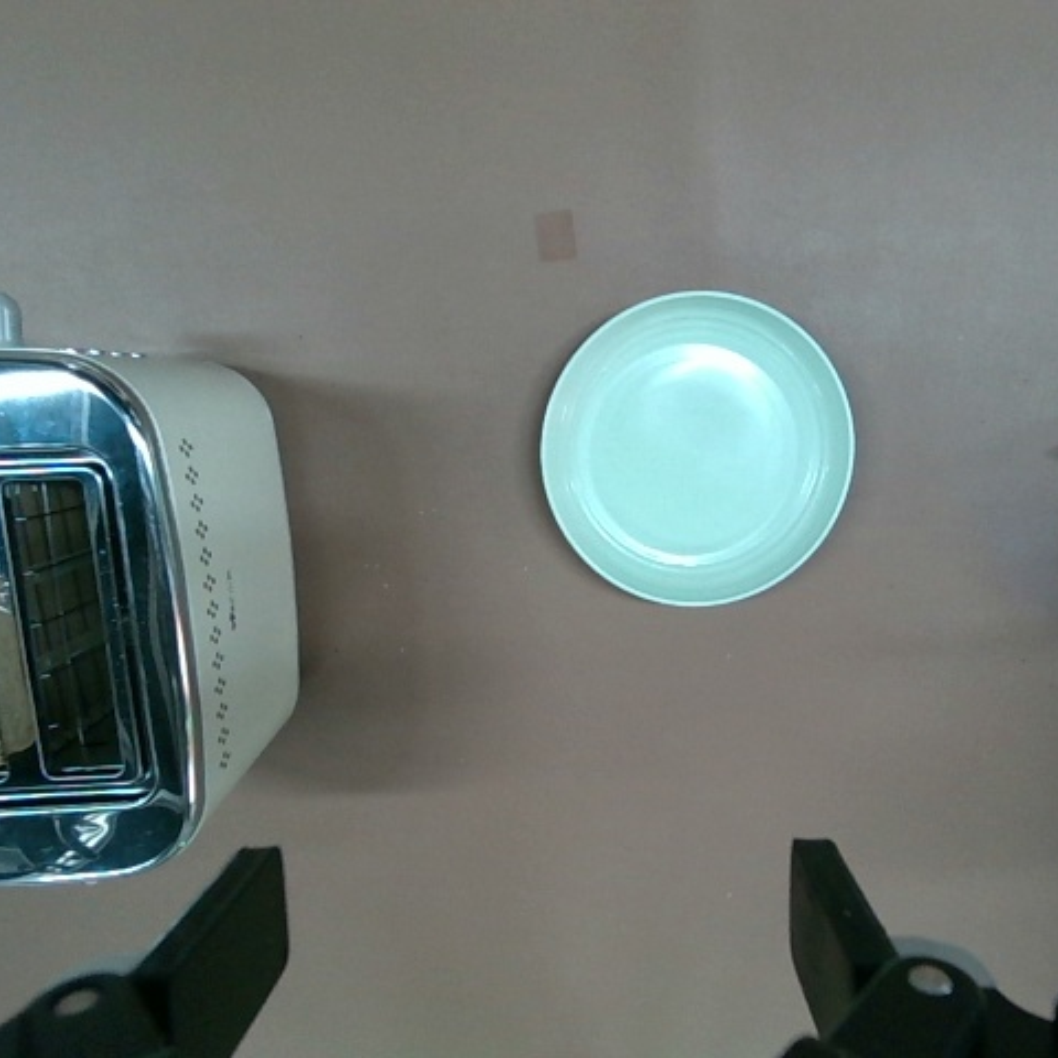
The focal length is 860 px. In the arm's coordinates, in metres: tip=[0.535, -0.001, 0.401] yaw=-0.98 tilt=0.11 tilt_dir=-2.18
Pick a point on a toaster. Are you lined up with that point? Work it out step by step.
Toaster: at (217, 574)
Going straight down, the gripper lands at: (557, 522)
Offset right in the image: about -0.168 m
Offset up in the image: about -0.002 m
Image right, in the arm's axes = (cos(yaw), sin(yaw)) = (cos(-0.98), sin(-0.98)) = (0.557, -0.830)
Image up, in the arm's axes = (-sin(yaw), cos(yaw)) = (0.830, 0.557)
Move = offset right * image right + offset up * image up = -0.168 * (0.557, -0.830) + (-0.002) * (0.830, 0.557) = (-0.095, 0.138) m
Target = tip + move = (0.535, -0.001) + (-0.095, 0.138) = (0.440, 0.137) m
Distance to move = sqrt((-0.095)^2 + 0.138^2) = 0.168 m
Lined up (within 0.02 m)? 0.168 >= 0.02, so no
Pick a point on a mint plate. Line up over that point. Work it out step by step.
Mint plate: at (695, 448)
Going straight down, the gripper lands at: (557, 522)
Offset right in the image: about 0.091 m
Offset up in the image: about 0.044 m
Image right, in the arm's axes = (cos(yaw), sin(yaw)) = (cos(-0.98), sin(-0.98)) = (0.557, -0.830)
Image up, in the arm's axes = (-sin(yaw), cos(yaw)) = (0.830, 0.557)
Move = offset right * image right + offset up * image up = 0.091 * (0.557, -0.830) + 0.044 * (0.830, 0.557) = (0.087, -0.051) m
Target = tip + move = (0.535, -0.001) + (0.087, -0.051) = (0.622, -0.052) m
Distance to move = sqrt(0.087^2 + (-0.051)^2) = 0.101 m
Already lined up (within 0.02 m)? 0.101 >= 0.02, so no
